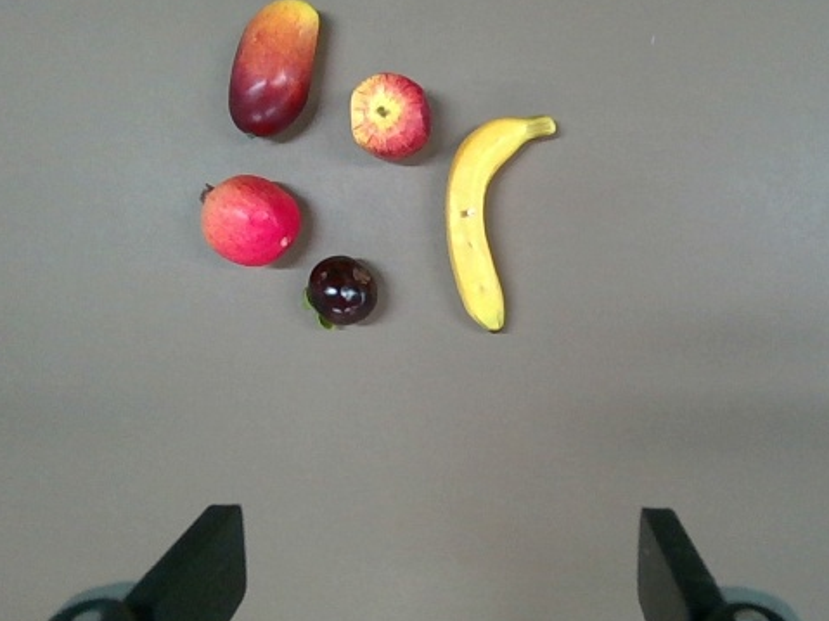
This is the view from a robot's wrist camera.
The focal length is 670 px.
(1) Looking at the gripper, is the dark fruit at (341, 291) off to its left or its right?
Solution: left
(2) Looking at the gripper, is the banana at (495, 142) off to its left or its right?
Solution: right
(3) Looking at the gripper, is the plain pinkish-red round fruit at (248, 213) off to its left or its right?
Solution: left
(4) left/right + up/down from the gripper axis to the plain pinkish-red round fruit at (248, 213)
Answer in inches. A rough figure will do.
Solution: 7 in to the left, 4 in up
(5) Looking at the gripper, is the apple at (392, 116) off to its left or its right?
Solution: left
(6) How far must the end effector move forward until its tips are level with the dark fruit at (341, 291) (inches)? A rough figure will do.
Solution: 16 in
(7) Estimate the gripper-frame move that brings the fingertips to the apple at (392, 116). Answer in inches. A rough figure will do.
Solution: 3 in to the left, 7 in up, 16 in forward
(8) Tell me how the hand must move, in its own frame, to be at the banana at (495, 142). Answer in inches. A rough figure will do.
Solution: 1 in to the right, 6 in up, 17 in forward
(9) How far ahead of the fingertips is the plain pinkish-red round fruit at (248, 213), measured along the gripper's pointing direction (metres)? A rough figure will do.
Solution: 0.39 m
